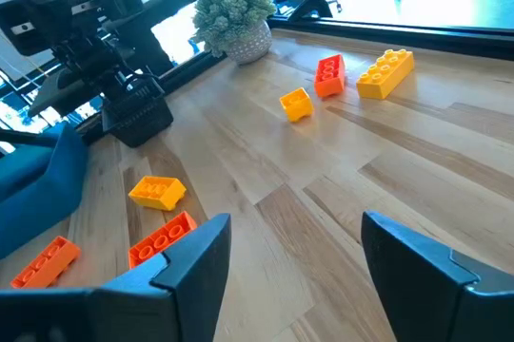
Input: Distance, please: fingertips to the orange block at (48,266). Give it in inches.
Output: roughly 13.7 inches
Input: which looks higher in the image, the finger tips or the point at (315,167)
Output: the point at (315,167)
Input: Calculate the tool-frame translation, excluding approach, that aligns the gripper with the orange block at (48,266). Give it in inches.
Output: left by 10.0 inches / down by 6.3 inches
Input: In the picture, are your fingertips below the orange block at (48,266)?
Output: no
